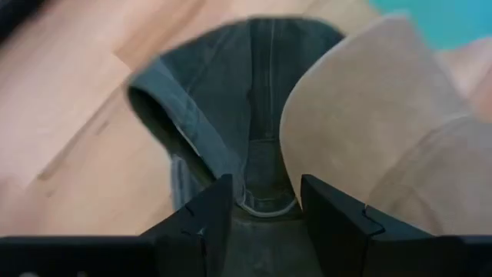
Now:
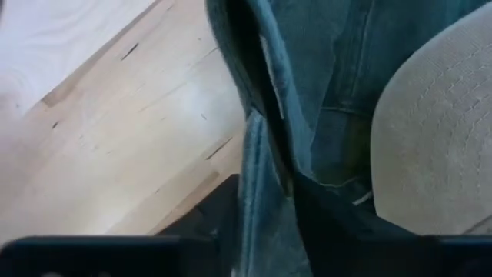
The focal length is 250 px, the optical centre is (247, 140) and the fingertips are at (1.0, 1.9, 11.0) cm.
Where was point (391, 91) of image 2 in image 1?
[286, 120]
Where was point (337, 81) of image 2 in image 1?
[260, 120]
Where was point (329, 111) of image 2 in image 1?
[257, 142]
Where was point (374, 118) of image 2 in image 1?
[280, 142]
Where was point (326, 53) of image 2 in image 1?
[242, 102]
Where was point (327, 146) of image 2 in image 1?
[263, 170]
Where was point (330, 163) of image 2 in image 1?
[268, 182]
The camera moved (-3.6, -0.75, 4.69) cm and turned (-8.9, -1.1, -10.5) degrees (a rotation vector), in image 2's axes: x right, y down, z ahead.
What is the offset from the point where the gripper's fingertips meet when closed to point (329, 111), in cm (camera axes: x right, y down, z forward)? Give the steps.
Same point in image 1: (257, 142)
Lens distortion: small
Without the rotation = (257, 142) rotated by (8.9, 1.1, 10.5) degrees = (265, 105)
Disparity in x = 265 − 329 = -64 px
Pixels from centre = 265 − 247 = 18 px
Depth = (focal length × move right − pixels from centre × move ahead) ÷ disparity = (250 × (-3.6) − 18 × 4.69) ÷ (-64) = (-900 − 84.42) ÷ (-64) = -984.42 ÷ (-64) = 15.4 cm
Right of the camera = (x − centre x) × depth ÷ focal length = (329 − 247) × 15.4 ÷ 250 = 5.1 cm
Down from the camera = (y − centre y) × depth ÷ focal length = (111 − 140) × 15.4 ÷ 250 = -1.8 cm
Offset = (right, down, depth) − fingertips = (5.1, -1.8, 15.4) − (1.0, 1.9, 11.0) = (4.1, -3.7, 4.4) cm
Would closing now pinch that exact spot? no
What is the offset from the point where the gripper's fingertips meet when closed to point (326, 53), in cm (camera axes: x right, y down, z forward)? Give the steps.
Same point in image 1: (242, 102)
Lens distortion: small
Without the rotation = (242, 102) rotated by (8.9, 1.1, 10.5) degrees = (258, 61)
Disparity in x = 258 − 326 = -68 px
Pixels from centre = 258 − 247 = 11 px
Depth = (focal length × move right − pixels from centre × move ahead) ÷ disparity = (250 × (-3.6) − 11 × 4.69) ÷ (-68) = (-900 − 51.59) ÷ (-68) = -951.59 ÷ (-68) = 14.0 cm
Right of the camera = (x − centre x) × depth ÷ focal length = (326 − 247) × 14.0 ÷ 250 = 4.4 cm
Down from the camera = (y − centre y) × depth ÷ focal length = (53 − 140) × 14.0 ÷ 250 = -4.9 cm
Offset = (right, down, depth) − fingertips = (4.4, -4.9, 14.0) − (1.0, 1.9, 11.0) = (3.4, -6.8, 3.0) cm
Would closing now pinch that exact spot? no
